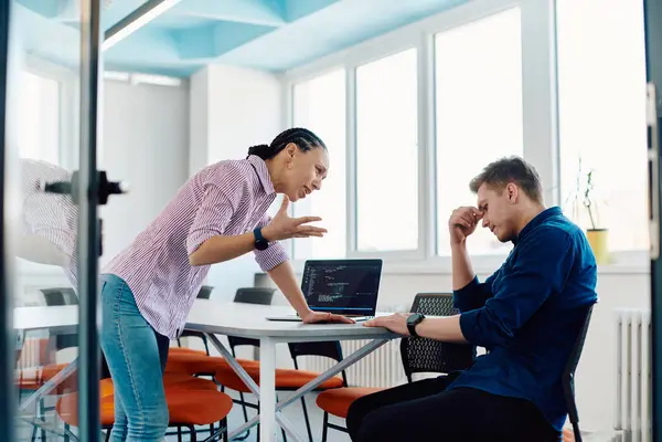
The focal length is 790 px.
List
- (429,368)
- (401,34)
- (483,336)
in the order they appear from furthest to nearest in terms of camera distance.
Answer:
(401,34)
(429,368)
(483,336)

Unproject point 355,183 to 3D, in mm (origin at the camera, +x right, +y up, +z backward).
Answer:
(197, 294, -6285)

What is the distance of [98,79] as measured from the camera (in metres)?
1.25

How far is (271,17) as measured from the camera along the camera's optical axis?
5.71m

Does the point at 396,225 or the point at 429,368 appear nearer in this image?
the point at 429,368

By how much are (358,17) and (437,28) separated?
556 millimetres

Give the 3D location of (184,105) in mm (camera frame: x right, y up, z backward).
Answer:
(-1318, 1039, -7125)

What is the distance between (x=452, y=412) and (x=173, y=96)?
218 inches

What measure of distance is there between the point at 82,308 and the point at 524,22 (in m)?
4.05

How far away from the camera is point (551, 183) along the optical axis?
4488 millimetres

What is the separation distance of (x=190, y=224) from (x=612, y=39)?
9.98ft

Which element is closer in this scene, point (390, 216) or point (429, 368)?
point (429, 368)

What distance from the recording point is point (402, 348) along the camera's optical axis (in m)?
3.15

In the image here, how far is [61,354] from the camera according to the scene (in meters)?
1.29

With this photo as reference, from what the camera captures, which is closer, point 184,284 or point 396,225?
point 184,284

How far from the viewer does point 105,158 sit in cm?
682

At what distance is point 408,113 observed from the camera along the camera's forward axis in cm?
576

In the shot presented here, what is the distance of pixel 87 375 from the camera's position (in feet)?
4.02

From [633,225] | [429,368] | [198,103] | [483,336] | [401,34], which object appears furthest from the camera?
[198,103]

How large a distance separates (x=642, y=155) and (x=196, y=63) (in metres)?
3.89

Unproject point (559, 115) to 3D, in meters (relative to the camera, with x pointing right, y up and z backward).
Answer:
(1.33, 0.61, -4.59)

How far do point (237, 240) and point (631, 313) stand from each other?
7.57 feet

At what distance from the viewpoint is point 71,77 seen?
128cm
